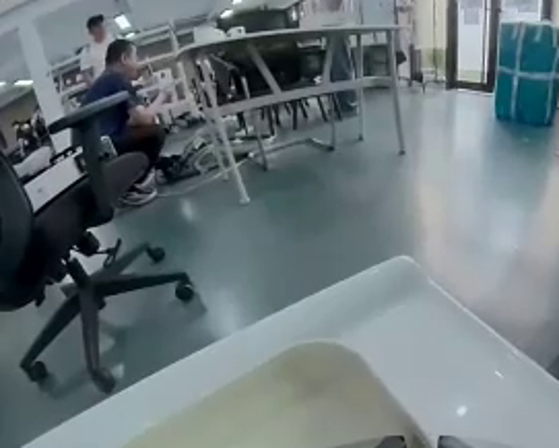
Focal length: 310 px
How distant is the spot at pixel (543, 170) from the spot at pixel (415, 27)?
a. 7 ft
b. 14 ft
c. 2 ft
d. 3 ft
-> b.
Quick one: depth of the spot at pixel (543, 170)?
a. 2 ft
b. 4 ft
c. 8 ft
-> b.
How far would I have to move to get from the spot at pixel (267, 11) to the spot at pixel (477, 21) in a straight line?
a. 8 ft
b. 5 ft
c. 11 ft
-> c.
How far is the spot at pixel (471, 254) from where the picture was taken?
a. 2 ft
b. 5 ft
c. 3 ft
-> c.
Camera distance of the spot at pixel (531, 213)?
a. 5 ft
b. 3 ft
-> b.
